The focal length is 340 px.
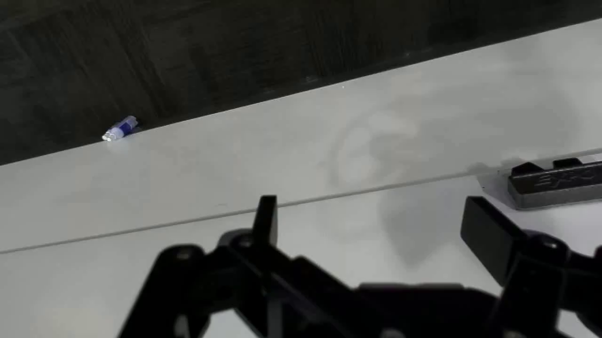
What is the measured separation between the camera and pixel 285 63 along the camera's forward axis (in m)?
1.41

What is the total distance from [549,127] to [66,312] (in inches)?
35.56

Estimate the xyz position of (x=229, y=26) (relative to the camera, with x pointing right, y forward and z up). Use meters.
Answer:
(-0.291, 1.346, 0.562)

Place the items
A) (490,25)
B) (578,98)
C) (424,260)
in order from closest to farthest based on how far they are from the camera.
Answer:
(424,260) → (578,98) → (490,25)

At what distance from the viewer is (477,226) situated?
14.9cm

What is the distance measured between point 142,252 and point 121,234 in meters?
0.11

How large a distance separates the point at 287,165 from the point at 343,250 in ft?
1.00

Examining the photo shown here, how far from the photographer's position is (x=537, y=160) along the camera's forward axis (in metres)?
0.56

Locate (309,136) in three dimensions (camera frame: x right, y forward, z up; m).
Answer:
(0.012, 0.870, 0.085)

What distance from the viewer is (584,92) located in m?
0.69

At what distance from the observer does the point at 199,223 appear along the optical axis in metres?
0.69

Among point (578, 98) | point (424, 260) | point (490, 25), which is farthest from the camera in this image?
point (490, 25)

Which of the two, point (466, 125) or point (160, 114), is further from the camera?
point (160, 114)

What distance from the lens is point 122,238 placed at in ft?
2.36

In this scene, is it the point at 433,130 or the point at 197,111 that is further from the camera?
the point at 197,111

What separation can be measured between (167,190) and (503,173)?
71.5 cm

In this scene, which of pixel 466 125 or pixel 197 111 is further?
pixel 197 111

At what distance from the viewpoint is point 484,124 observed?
693 mm

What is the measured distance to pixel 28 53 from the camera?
1482 millimetres

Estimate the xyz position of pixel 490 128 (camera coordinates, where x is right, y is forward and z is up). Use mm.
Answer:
(364, 675, 82)

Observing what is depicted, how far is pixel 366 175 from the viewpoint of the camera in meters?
0.67

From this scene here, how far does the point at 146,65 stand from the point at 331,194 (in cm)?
119.2

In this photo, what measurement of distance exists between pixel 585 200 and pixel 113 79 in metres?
1.67
